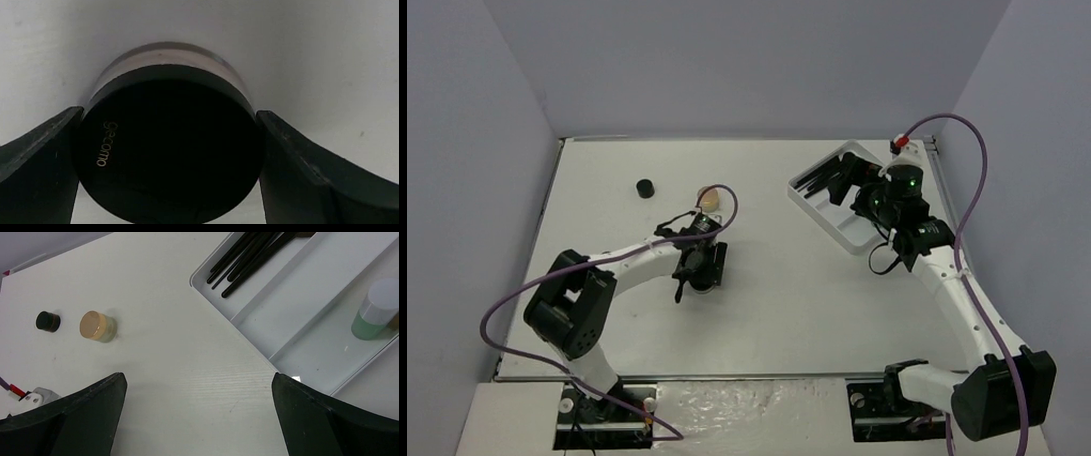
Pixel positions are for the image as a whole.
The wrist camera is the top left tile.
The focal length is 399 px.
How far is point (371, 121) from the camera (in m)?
0.157
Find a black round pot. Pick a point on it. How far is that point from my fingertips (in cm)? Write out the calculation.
Where the fingertips would meet: pixel (170, 117), depth ≈ 14.9 cm
Black round pot: pixel (170, 152), depth ≈ 12.5 cm
Ahead = object depth − fingertip depth = 12.5 − 14.9 = -2.4 cm
Right of the fingertips ≈ 0.1 cm
Down from the fingertips ≈ 0.8 cm
Distance = √(ahead² + right² + down²) = √((-2.4)² + 0.1² + 0.8²) = 2.5 cm
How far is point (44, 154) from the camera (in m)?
0.105
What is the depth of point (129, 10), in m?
0.133
